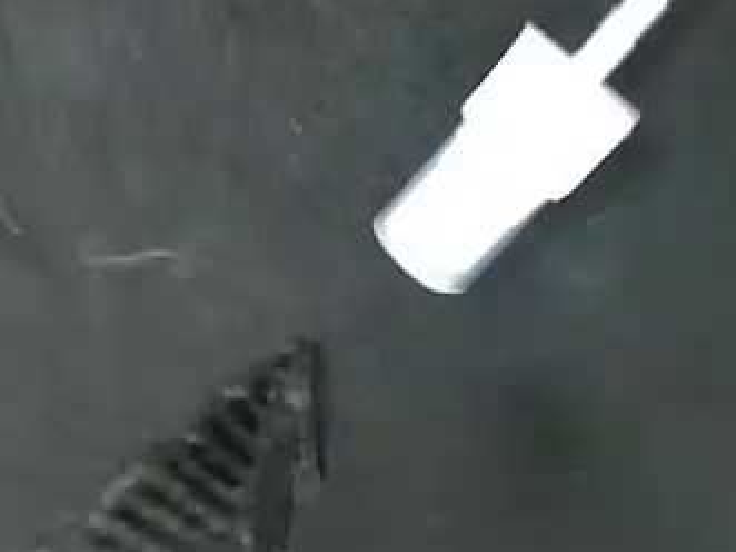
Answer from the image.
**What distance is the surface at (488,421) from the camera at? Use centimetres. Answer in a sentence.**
In this image, the depth of the surface at (488,421) is roughly 19.3 cm.

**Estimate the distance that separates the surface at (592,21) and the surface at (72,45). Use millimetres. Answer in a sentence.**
A string stretched from the surface at (592,21) to the surface at (72,45) would measure 84 mm.

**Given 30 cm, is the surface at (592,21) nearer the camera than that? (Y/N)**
Y.

